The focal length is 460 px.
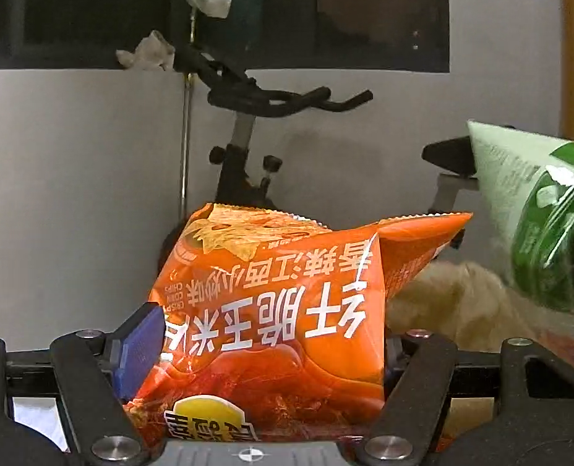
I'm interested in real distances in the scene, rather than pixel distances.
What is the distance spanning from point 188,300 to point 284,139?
1480mm

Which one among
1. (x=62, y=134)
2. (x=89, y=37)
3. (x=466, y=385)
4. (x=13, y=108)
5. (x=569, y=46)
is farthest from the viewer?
(x=89, y=37)

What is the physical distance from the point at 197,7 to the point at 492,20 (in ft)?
3.85

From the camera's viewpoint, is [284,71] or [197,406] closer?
[197,406]

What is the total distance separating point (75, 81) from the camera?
1.20 m

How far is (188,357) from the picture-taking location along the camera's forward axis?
12.0 centimetres

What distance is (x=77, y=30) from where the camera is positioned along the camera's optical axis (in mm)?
1321

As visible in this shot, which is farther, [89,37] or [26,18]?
[89,37]

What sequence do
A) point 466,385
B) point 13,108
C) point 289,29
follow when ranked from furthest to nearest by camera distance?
point 289,29, point 13,108, point 466,385

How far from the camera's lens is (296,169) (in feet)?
5.15

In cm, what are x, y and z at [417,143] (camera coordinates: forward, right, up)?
(133.2, 39.9, 26.8)

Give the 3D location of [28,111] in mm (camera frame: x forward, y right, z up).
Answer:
(1069, -704, 322)

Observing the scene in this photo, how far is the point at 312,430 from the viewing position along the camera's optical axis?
102 millimetres

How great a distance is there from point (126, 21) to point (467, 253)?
1446 millimetres

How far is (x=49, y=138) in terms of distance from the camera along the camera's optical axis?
1144 mm

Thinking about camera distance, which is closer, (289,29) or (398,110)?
(398,110)

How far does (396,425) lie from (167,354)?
0.08 m

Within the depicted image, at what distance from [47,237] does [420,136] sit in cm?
114.0

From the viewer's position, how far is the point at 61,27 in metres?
1.26

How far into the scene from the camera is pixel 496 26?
113.7cm

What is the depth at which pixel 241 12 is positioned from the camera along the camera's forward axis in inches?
68.80

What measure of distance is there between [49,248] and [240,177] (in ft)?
2.02

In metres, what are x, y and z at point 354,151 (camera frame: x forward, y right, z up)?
(1.438, 0.217, 0.259)
